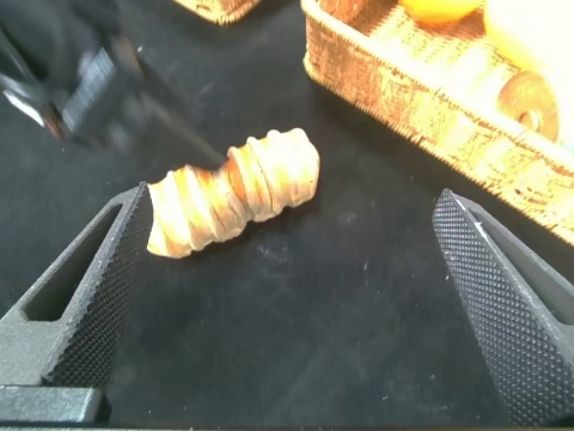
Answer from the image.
From the lens, the spot at pixel (169,378) is about 26 cm away.
The photo places the spot at pixel (452,71) at a depth of 33 cm.
Relative to the camera, the spot at pixel (324,230) sits at a depth of 29 cm.
The scene depth at the spot at pixel (355,261) is 28 cm.
The z-distance from the camera to the spot at pixel (456,334) is 26 cm.
The range from the camera to the spot at pixel (525,216) is 28 cm.
